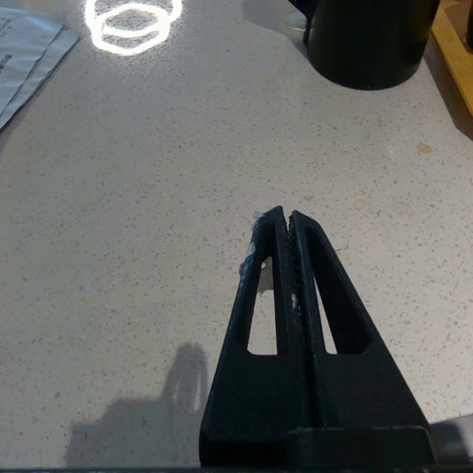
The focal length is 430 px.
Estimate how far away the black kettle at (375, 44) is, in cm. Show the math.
Actual size ≈ 12.8 cm
Endpoints: (305, 44), (425, 44)
Size in pixels = 425 − 305 = 120 px
Depth = focal length × actual size / size in pixels = 430 × 12.8 / 120 = 45.9 cm
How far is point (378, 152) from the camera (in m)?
0.430
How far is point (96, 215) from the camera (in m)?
0.396
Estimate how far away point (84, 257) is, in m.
0.376
